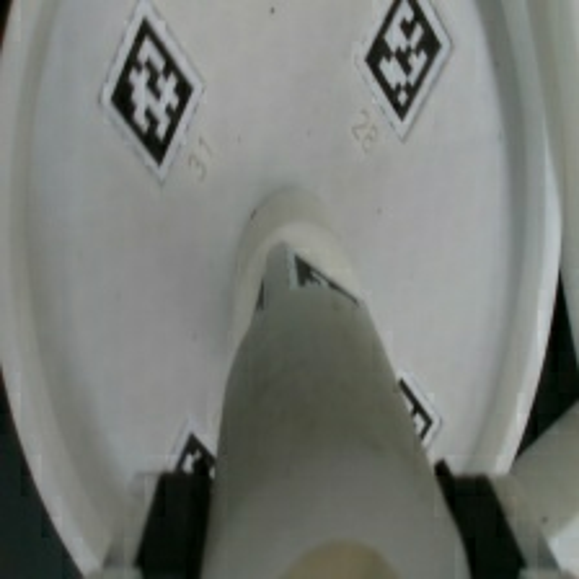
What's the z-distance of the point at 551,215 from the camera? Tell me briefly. About 5.9 inches from the camera.
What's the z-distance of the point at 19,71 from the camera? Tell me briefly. About 4.9 inches from the camera.
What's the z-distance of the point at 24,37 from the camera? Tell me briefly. About 4.8 inches from the camera.
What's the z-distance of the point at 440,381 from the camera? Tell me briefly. About 6.8 inches from the camera.
